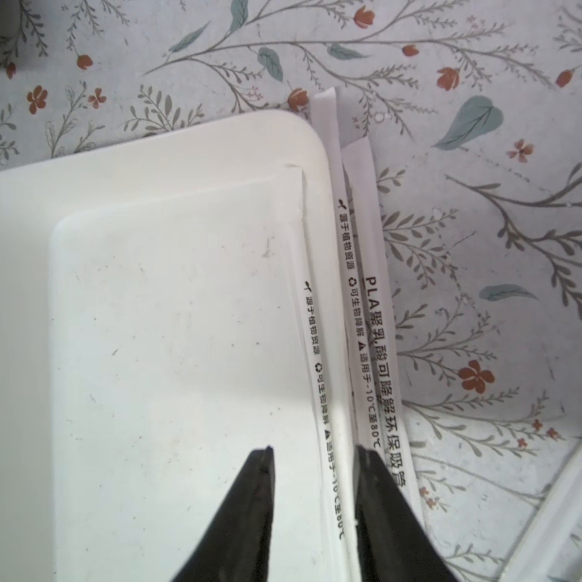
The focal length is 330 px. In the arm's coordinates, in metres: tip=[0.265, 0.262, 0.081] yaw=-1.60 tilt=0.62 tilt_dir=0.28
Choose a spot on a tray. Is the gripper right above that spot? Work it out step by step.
Tray: at (1, 328)
Where the gripper would land: (342, 414)
Gap right in the picture ≈ -0.182 m
Gap up in the picture ≈ 0.037 m
Picture right, in the arm's axes = (cos(yaw), sin(yaw)) = (cos(-1.60), sin(-1.60)) = (-0.029, -1.000)
Picture up, in the arm's axes = (-sin(yaw), cos(yaw)) = (1.000, -0.029)
Move = gap right * picture right + gap up * picture up = -0.182 * (-0.029, -1.000) + 0.037 * (1.000, -0.029) = (0.042, 0.181) m
Target = tip + move = (0.265, 0.262) + (0.042, 0.181) = (0.307, 0.443) m
Distance to move = sqrt(0.042^2 + 0.181^2) = 0.186 m
Lined up (within 0.02 m)? 0.186 >= 0.02, so no
